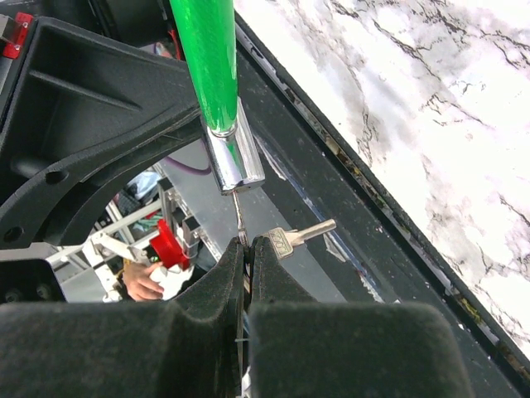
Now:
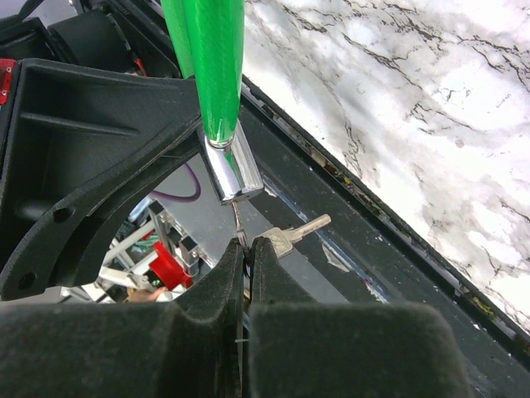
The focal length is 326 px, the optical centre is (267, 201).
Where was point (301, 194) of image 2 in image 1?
[310, 179]
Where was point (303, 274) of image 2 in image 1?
[300, 262]
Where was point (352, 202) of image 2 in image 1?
[358, 192]
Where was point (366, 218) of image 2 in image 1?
[370, 208]
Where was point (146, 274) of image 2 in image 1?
[145, 249]
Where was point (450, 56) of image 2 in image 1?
[471, 50]
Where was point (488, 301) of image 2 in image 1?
[476, 303]
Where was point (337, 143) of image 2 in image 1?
[352, 130]
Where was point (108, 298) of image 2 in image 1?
[105, 265]
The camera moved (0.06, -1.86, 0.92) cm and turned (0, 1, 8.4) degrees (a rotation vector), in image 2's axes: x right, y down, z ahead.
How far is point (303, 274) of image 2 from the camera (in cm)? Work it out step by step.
Same point in image 1: (300, 262)
Lens distortion: small
Corrected for the turn = (300, 262) rotated by (0, -1, -8.4) degrees = (303, 257)
Shift in y = 257 − 274 = -17 px
Pixels from centre = 257 − 201 = 56 px
Depth = (focal length × move down − pixels from centre × move ahead) / shift = (326 × (-1.86) − 56 × 0.92) / (-17) = (-606.36 − 51.52) / (-17) = -657.88 / (-17) = 38.7 cm
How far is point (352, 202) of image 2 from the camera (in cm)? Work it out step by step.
Same point in image 1: (358, 192)
Lens distortion: small
Corrected for the turn = (358, 192) rotated by (0, -1, -8.4) degrees = (350, 179)
Shift in y = 179 − 202 = -23 px
Pixels from centre = 179 − 201 = -22 px
Depth = (focal length × move down − pixels from centre × move ahead) / shift = (326 × (-1.86) − (-22) × 0.92) / (-23) = (-606.36 − (-20.24)) / (-23) = -586.12 / (-23) = 25.5 cm
